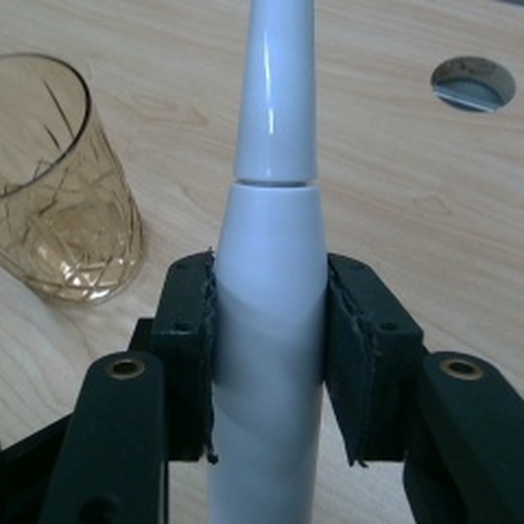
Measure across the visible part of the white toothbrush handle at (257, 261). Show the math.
True span ≈ 2.1 cm
Opposite edges: (215, 261), (326, 263)
Span in pixels = √((326 - 215)² + (263 - 261)²) = 111 px
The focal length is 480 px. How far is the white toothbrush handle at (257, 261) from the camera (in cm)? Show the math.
Depth = focal length · true span / span in pixels = 480 · 2.1 / 111 = 9.1 cm
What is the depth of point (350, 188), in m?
0.27
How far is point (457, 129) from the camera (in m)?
0.28
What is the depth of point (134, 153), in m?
0.30
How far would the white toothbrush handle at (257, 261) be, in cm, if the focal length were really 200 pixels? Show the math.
Depth = focal length · true span / span in pixels = 200 · 2.1 / 111 = 3.8 cm
